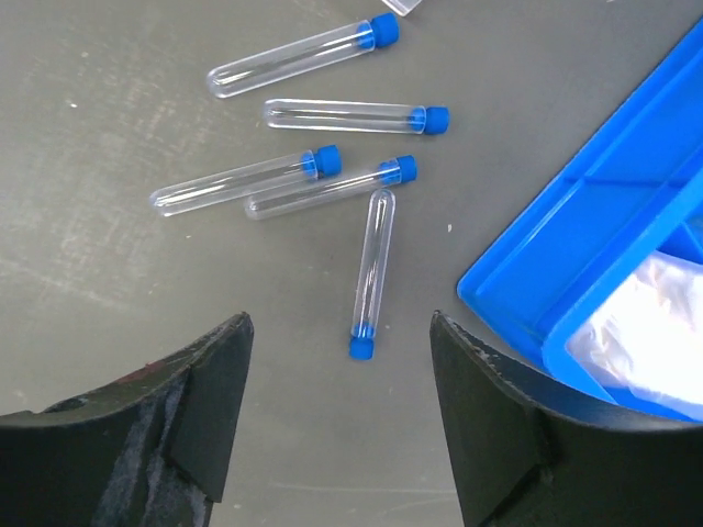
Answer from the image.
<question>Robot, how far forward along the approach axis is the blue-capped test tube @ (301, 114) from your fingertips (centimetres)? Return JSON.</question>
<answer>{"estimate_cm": 10.3}</answer>
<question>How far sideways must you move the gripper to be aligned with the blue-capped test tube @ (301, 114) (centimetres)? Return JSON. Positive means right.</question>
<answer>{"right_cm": -1.9}</answer>
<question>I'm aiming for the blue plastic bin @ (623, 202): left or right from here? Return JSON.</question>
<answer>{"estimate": "right"}</answer>
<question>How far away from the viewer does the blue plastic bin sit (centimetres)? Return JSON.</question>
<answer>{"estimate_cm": 18.6}</answer>
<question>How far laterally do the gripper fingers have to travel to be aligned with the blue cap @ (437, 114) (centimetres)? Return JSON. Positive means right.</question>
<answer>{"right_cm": 4.5}</answer>
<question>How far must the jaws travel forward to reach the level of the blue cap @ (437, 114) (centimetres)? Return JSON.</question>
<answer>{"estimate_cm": 10.8}</answer>
